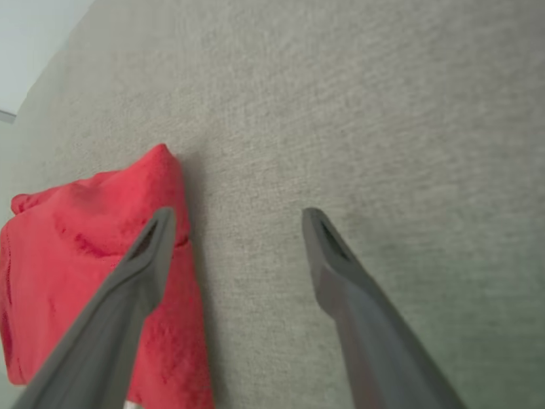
1. I need to know: is pixel column 510, row 28 over 5 cm from the camera? Yes or no?
Yes
2. What's the range from the camera to pixel column 79, row 291? Use cm.
About 16.8 cm.
3. Q: distance between pixel column 480, row 174 and pixel column 79, row 291? Use cm.
Straight line: 19.2 cm.
